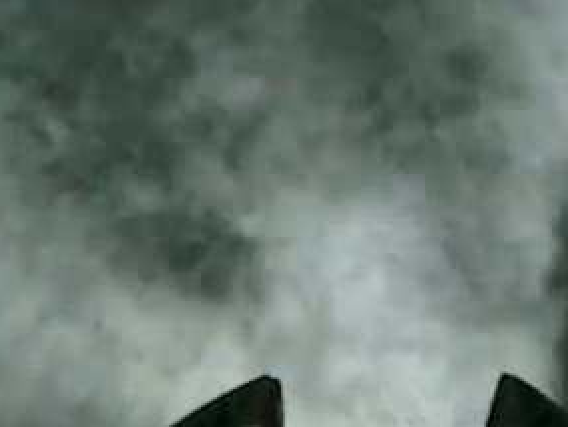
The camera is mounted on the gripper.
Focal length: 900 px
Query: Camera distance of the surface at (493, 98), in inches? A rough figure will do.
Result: 5
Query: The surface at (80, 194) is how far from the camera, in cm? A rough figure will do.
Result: 13
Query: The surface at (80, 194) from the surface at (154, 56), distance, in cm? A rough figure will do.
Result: 2
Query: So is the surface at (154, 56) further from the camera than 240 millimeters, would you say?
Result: Nope.
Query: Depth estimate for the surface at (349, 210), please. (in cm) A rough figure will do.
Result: 13
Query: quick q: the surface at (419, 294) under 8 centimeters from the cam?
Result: Nope.
